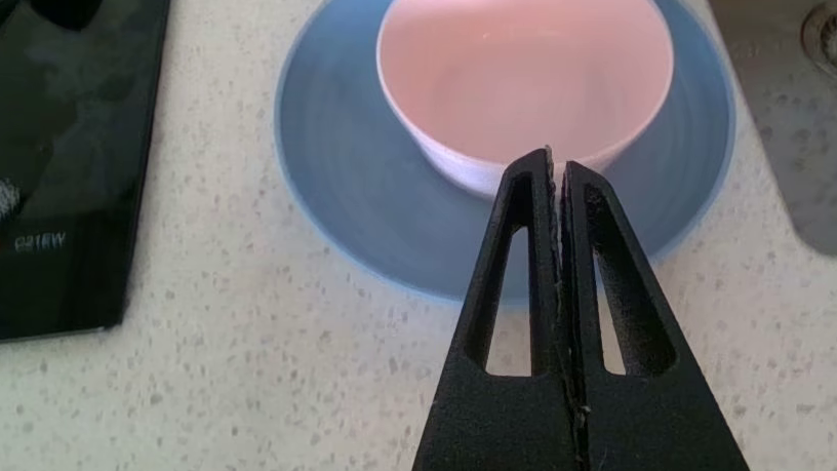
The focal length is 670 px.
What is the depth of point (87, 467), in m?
0.246
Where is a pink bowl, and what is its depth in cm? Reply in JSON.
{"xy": [526, 51], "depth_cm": 31.9}
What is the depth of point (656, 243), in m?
0.254
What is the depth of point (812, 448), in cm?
24.7
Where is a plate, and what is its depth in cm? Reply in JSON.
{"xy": [403, 221], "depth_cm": 27.8}
